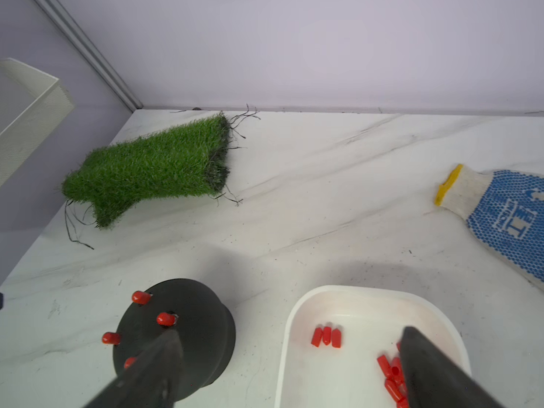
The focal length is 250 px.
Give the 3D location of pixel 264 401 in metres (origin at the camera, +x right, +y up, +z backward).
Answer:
(-0.008, -0.214, -0.292)

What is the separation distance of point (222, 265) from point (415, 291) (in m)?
0.27

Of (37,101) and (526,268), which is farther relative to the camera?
(37,101)

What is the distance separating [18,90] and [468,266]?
777 mm

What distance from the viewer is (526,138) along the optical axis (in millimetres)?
345

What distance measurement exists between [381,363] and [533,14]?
441mm

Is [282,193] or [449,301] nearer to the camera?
[449,301]

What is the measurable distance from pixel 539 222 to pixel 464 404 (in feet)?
1.18

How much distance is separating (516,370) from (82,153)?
0.88 metres

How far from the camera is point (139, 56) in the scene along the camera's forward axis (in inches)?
23.64

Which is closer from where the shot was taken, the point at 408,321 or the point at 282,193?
the point at 408,321

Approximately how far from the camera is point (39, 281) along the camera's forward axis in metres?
0.50

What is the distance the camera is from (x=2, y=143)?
0.42 metres

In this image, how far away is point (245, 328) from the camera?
1.112 feet

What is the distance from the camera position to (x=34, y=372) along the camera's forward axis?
1.331 feet

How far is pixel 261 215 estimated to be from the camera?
42.0cm

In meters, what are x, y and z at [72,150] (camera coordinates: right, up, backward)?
(-0.490, 0.123, -0.642)

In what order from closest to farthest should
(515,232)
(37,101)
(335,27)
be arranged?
(515,232) < (335,27) < (37,101)

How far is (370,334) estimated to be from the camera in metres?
0.29

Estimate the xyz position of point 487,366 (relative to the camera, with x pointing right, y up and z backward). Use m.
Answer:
(0.222, -0.156, -0.244)

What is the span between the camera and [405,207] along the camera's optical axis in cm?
35.1

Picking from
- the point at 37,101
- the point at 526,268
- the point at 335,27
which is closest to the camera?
the point at 526,268

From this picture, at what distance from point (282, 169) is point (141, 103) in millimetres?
536
